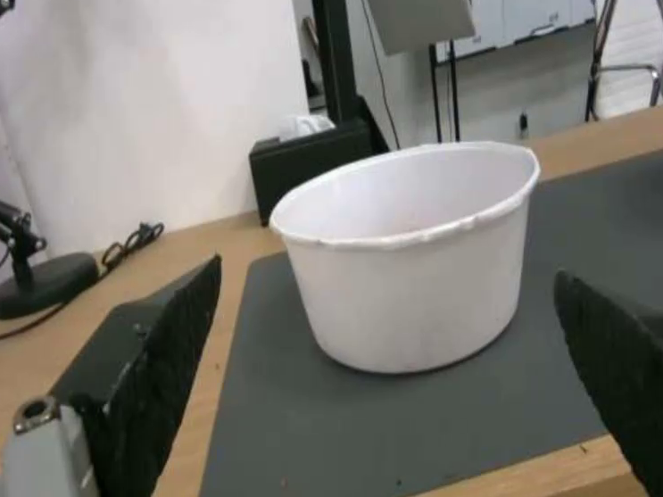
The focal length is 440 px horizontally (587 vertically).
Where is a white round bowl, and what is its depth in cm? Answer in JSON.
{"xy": [404, 241], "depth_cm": 27.0}
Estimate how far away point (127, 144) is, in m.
0.792
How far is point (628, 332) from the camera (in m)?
0.090
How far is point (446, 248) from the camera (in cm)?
28.0
